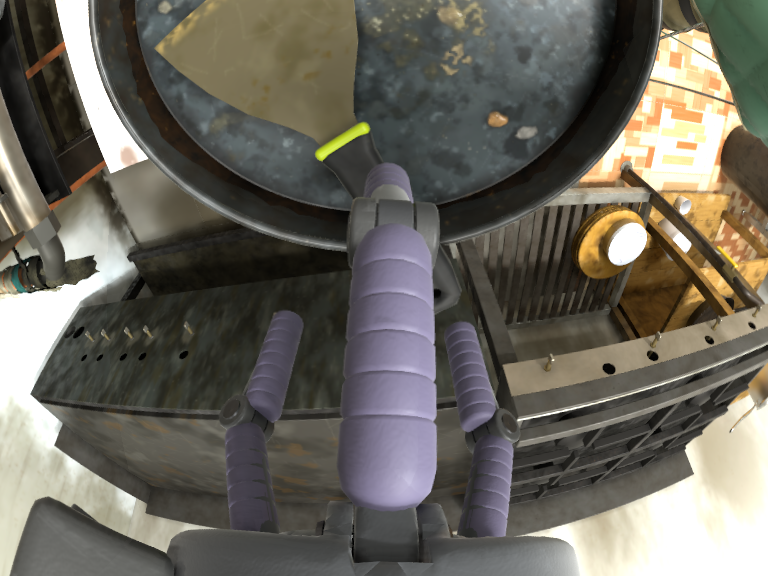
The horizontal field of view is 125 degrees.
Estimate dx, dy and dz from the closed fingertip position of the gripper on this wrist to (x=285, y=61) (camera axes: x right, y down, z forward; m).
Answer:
(-0.048, -0.121, 0.021)

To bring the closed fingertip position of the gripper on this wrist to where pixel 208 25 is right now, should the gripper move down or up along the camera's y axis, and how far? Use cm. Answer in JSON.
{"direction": "up", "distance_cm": 14.7}

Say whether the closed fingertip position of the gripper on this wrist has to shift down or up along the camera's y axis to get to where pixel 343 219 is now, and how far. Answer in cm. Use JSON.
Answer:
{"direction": "up", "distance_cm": 5.0}

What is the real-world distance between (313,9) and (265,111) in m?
0.061

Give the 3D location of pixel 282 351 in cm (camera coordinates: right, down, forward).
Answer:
(-3.8, 2.4, 12.7)

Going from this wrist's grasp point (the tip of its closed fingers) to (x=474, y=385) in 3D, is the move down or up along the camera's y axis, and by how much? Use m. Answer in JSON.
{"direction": "down", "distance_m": 0.031}

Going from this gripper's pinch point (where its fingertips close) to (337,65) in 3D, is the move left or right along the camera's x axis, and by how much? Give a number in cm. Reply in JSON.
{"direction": "left", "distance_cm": 2.1}

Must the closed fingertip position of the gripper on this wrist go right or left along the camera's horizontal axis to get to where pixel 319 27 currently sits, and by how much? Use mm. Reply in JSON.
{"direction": "left", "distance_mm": 30}

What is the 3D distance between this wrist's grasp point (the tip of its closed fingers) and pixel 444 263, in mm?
78

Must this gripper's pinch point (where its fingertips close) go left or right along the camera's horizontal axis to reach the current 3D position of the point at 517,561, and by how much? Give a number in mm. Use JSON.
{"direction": "right", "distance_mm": 19}

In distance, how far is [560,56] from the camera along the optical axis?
0.165 meters

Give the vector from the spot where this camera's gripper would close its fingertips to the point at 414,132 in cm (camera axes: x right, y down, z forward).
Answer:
(2.1, -10.0, 7.1)

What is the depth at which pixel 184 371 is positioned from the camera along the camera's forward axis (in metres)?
0.627

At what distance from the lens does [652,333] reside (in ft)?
4.107

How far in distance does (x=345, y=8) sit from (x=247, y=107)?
0.242 ft

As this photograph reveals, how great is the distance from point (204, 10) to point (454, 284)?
21.6cm

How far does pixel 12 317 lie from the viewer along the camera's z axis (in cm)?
62.6

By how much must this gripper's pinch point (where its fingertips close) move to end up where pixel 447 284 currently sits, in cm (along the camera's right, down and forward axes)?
(3.9, -0.6, 7.2)

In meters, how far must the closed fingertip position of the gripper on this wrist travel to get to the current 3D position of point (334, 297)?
0.618

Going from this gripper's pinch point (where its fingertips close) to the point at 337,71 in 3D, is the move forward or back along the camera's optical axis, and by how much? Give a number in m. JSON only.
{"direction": "forward", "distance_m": 0.025}
